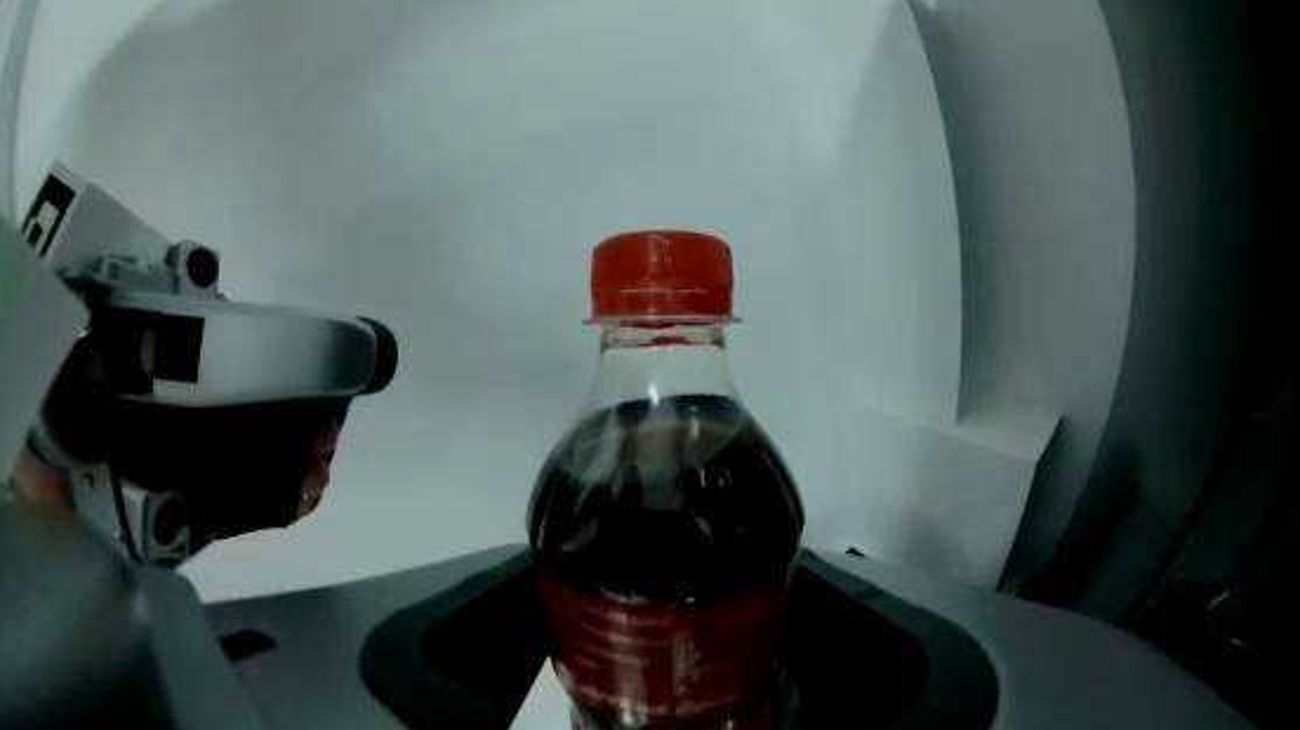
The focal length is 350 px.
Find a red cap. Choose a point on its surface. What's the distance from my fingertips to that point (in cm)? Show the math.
Where the fingertips would meet: at (652, 549), depth ≈ 10.7 cm
Red cap: at (660, 274), depth ≈ 6.2 cm
Forward = object depth − fingertip depth = 6.2 − 10.7 = -4.5 cm
Right of the fingertips ≈ 0.5 cm
Down from the fingertips ≈ -7.2 cm
Total distance = √(forward² + right² + down²) = √((-4.5)² + 0.5² + (-7.2)²) = 8.5 cm
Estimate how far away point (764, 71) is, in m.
0.313
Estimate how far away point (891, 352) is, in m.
0.395
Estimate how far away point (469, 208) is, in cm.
23.4
